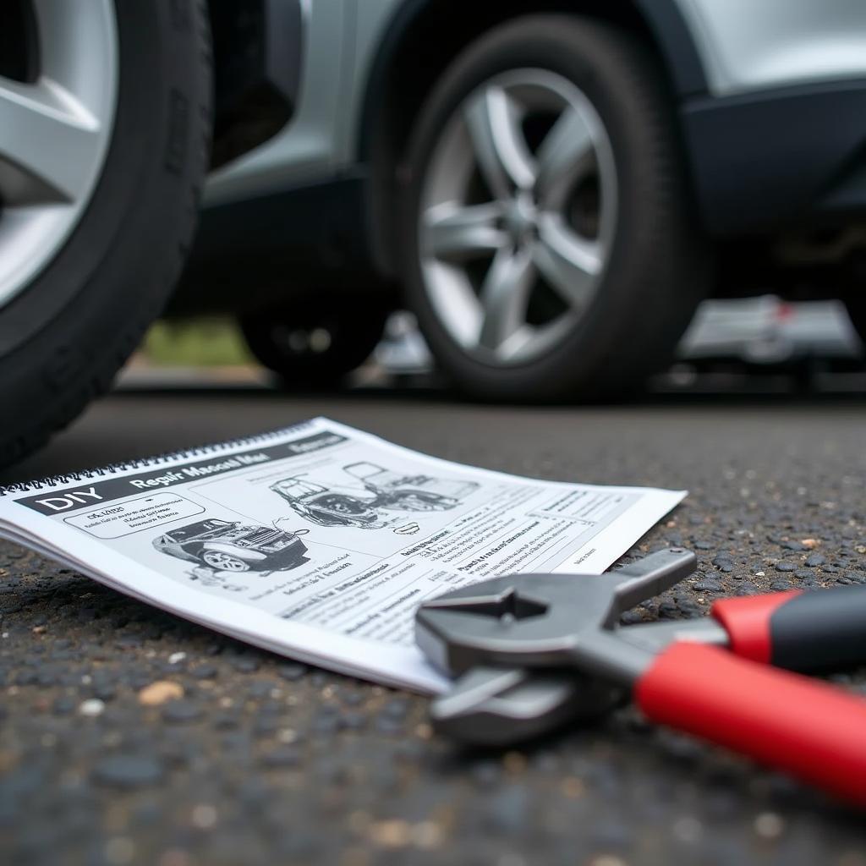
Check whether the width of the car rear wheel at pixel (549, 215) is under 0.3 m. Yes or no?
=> no
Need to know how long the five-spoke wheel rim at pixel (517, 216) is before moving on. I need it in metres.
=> 0.53
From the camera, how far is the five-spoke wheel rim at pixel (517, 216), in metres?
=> 2.33
